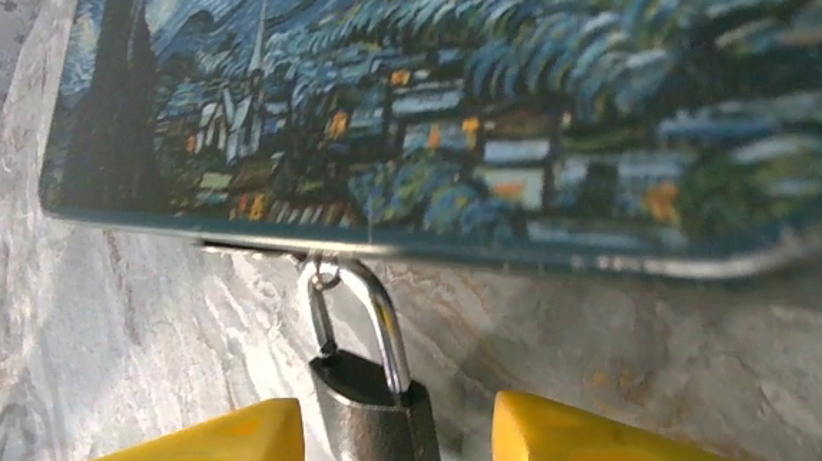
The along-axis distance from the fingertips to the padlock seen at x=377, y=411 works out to 0.015 metres.
